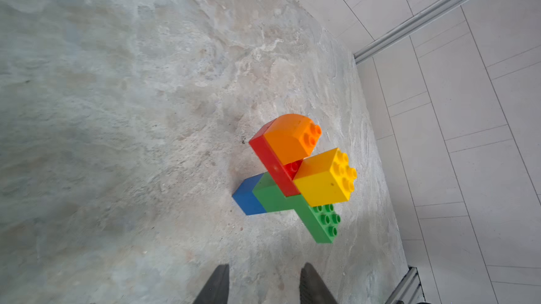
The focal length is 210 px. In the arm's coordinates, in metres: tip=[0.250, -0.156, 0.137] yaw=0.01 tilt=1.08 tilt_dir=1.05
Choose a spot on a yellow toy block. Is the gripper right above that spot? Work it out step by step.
Yellow toy block: pixel (324, 178)
Spot straight below the gripper: (164, 260)
Gap right in the picture ≈ 0.073 m
Gap up in the picture ≈ 0.056 m
Picture right, in the arm's axes = (cos(yaw), sin(yaw)) = (cos(0.01), sin(0.01)) = (1.000, 0.010)
Picture up, in the arm's axes = (-sin(yaw), cos(yaw)) = (-0.010, 1.000)
Move = gap right * picture right + gap up * picture up = 0.073 * (1.000, 0.010) + 0.056 * (-0.010, 1.000) = (0.072, 0.057) m
Target = tip + move = (0.250, -0.156) + (0.072, 0.057) = (0.322, -0.099) m
Length of the move = sqrt(0.072^2 + 0.057^2) = 0.092 m
Lined up (within 0.02 m)? 0.092 >= 0.02, so no
